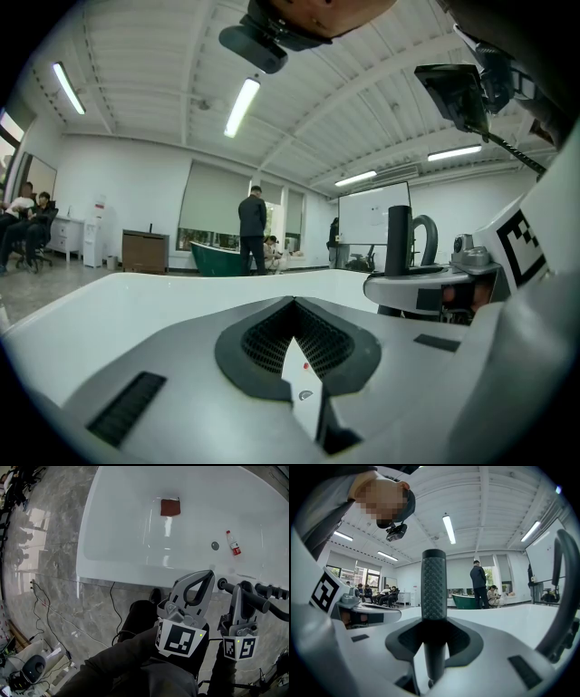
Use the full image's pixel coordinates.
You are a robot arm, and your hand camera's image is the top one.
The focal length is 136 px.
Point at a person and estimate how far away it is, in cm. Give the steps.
Position in the image: (253, 231)
Opposite edges: (239, 230), (264, 230)
Size in the image = 264 − 239 = 25 px
Actual size ≈ 39.7 cm
Distance = focal length × actual size / size in the image = 136 × 39.7 / 25 = 216.0 cm
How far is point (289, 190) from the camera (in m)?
4.075
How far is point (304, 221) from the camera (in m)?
4.261
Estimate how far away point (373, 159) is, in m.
2.516
